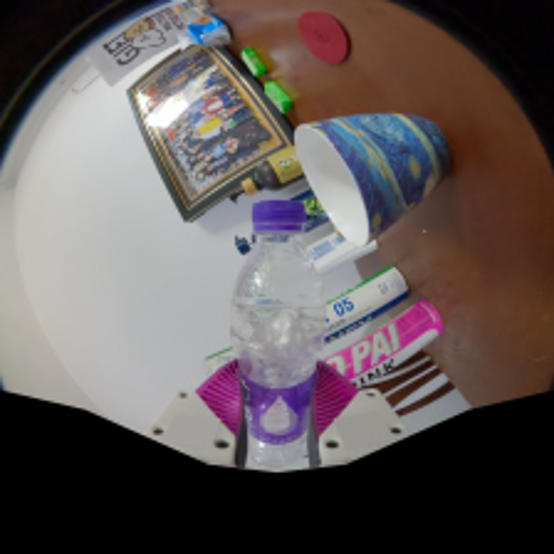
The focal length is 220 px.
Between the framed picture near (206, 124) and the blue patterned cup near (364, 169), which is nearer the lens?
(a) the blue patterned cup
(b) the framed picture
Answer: (a) the blue patterned cup
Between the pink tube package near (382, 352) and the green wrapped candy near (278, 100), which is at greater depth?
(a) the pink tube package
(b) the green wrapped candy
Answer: (b) the green wrapped candy
